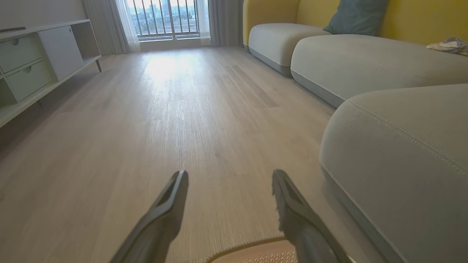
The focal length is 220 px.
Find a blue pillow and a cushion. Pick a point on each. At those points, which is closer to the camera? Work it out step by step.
Blue pillow: pixel (357, 18), depth ≈ 151.7 cm
Cushion: pixel (275, 37), depth ≈ 192.1 cm
Compare the depths: 151.7 < 192.1
Closer: blue pillow
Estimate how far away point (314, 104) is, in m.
1.416
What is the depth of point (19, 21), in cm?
155.4
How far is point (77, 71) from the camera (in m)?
1.684
